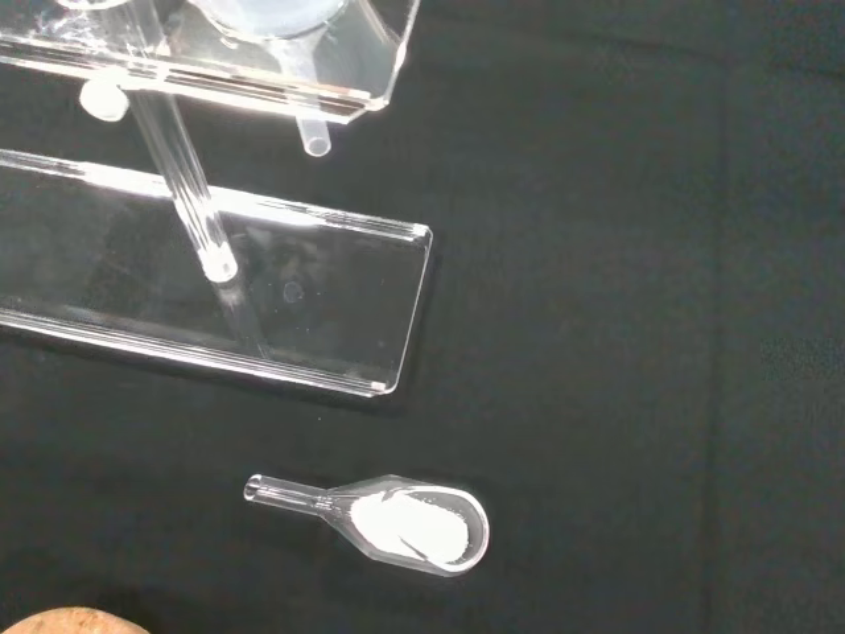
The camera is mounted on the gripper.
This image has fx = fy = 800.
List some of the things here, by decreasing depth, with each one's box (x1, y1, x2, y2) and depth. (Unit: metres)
1. clear acrylic stand: [0, 0, 430, 396]; 0.410 m
2. white powder: [350, 493, 469, 564]; 0.343 m
3. glass weighing funnel: [244, 476, 490, 576]; 0.343 m

